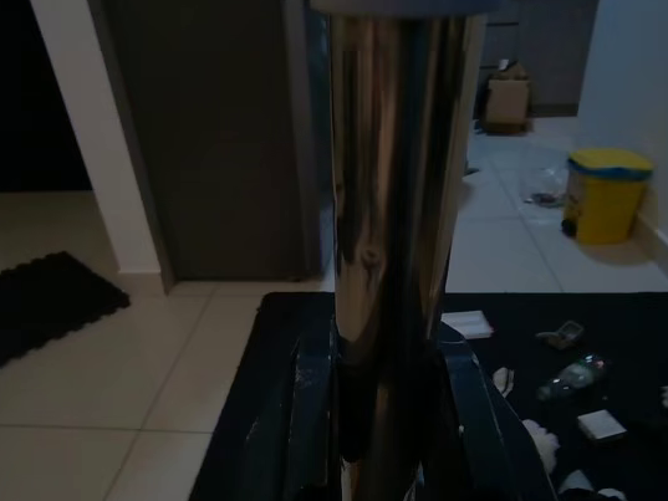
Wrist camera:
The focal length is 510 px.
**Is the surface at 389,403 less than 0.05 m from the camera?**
No.

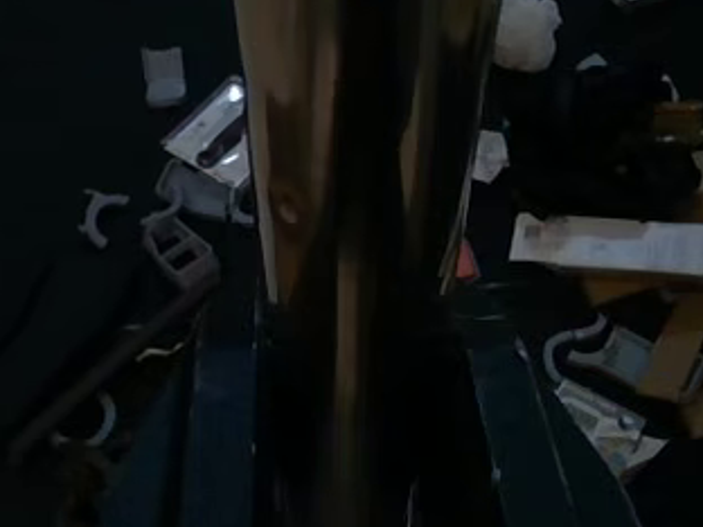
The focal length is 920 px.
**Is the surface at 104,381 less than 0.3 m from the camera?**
No.

